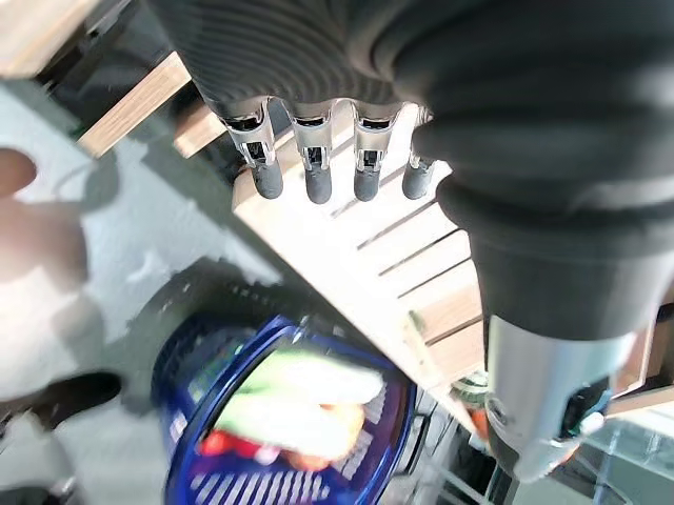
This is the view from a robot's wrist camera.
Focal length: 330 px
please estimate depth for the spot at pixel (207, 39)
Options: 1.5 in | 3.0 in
3.0 in

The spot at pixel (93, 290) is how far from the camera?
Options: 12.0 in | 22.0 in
22.0 in

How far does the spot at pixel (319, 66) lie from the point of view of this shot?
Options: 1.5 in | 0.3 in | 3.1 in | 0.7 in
3.1 in

